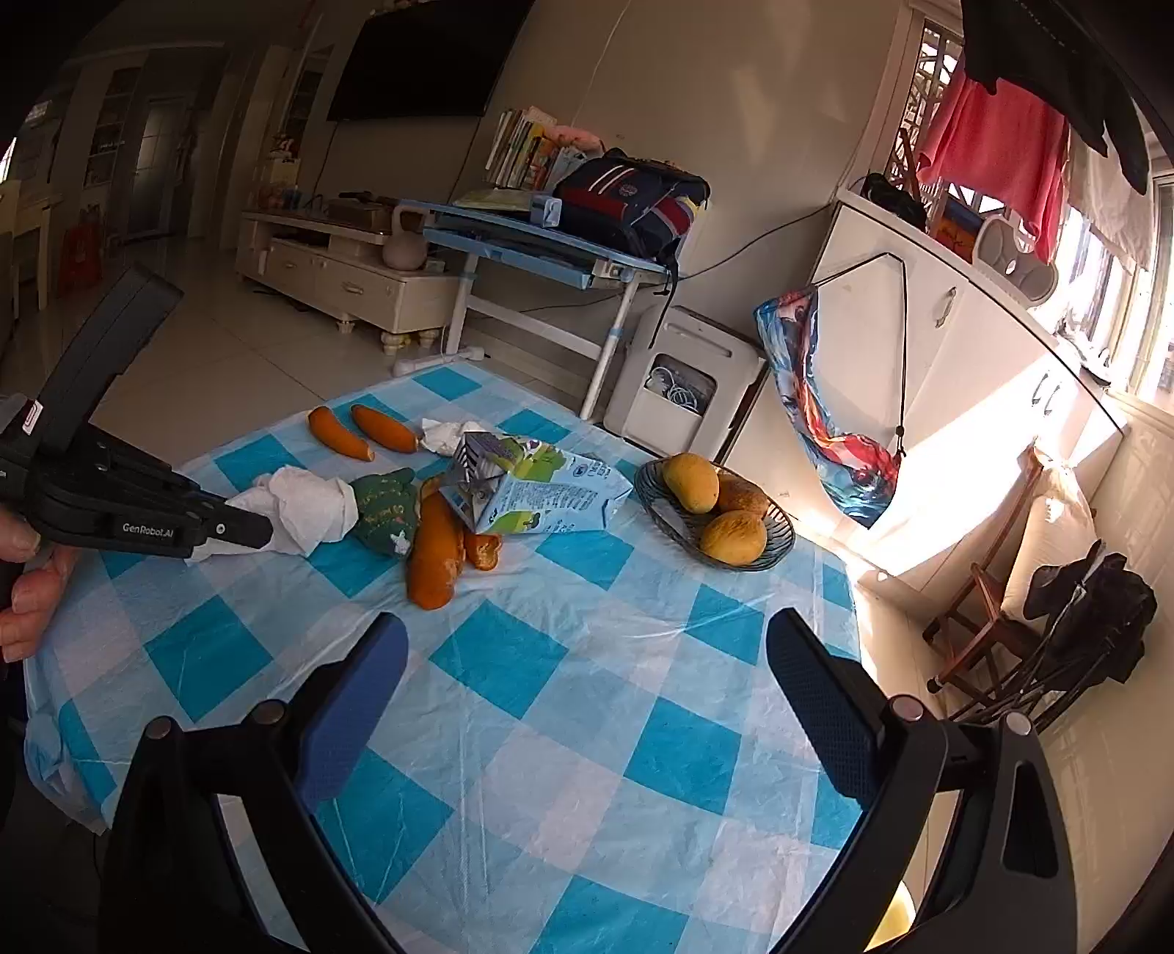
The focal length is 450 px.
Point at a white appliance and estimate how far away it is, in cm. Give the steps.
Pixel: (687, 376)
Endpoints: (626, 359), (736, 413)
Size in pixels = sqrt((736 - 626)^2 + (413 - 359)^2) = 123 px
Real size ≈ 35.0 cm
Distance = focal length * real size / size in pixels = 450 * 35.0 / 123 = 128.0 cm
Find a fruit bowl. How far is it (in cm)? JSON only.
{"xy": [682, 525], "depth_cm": 36.8}
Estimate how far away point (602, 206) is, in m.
0.912
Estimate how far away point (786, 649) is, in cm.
9.8
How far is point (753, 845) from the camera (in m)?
0.157
